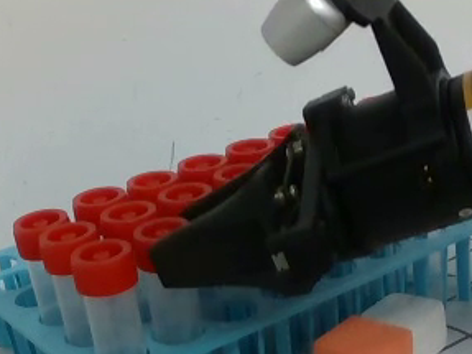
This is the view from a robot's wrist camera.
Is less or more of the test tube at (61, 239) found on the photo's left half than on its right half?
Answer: More.
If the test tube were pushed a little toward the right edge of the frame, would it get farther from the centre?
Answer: No.
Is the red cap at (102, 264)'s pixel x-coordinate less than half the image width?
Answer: Yes.
